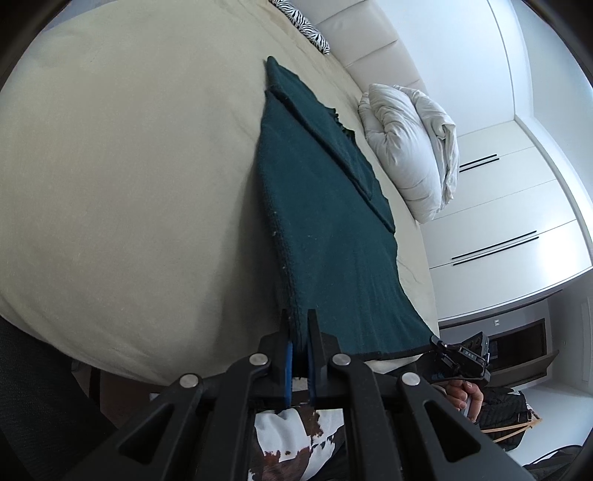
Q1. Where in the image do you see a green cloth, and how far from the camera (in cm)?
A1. [318, 221], 26.2 cm

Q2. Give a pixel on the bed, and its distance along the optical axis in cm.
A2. [129, 166], 10.8 cm

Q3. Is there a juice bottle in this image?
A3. no

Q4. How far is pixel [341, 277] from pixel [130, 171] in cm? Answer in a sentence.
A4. A string stretched from pixel [341, 277] to pixel [130, 171] would measure 24.2 cm.

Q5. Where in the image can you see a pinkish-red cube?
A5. I can't answer that: there isn't a pinkish-red cube in the photo.

